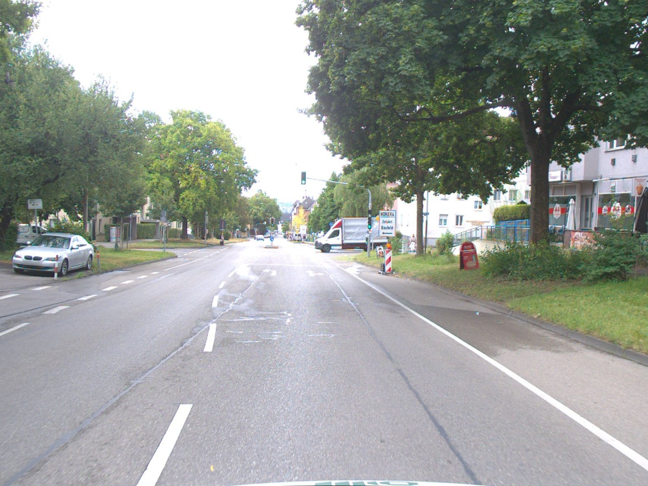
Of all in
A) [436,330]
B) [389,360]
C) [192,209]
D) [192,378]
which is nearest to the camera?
[192,378]

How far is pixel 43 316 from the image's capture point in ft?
44.0

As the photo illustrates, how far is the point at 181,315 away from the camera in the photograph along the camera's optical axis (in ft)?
44.9

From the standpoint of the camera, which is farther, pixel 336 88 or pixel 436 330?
pixel 336 88

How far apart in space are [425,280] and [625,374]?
17.3 meters

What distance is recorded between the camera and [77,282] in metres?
23.6

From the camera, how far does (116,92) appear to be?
30.9 m

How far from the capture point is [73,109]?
2721 cm

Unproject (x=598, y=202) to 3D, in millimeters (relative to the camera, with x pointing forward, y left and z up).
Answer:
(33151, -13989, 1983)

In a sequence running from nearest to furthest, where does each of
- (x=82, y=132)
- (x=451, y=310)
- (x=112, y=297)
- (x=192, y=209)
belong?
1. (x=451, y=310)
2. (x=112, y=297)
3. (x=82, y=132)
4. (x=192, y=209)

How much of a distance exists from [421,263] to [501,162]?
8468mm

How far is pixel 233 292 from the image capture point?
777 inches

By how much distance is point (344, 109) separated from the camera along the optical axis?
19.3 m

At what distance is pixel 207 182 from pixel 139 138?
45296 mm

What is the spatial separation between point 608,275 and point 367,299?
6289 mm

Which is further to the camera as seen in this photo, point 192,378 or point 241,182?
point 241,182

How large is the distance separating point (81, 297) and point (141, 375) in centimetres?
1094

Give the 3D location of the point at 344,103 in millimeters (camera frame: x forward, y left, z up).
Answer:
(19625, -620, 4003)

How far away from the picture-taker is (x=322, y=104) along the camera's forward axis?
1878cm

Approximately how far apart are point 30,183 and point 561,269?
22143 mm

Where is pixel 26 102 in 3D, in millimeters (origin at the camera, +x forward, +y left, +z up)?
(28058, 12680, 5729)

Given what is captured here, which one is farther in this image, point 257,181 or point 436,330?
point 257,181

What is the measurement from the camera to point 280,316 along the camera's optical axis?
13.6m
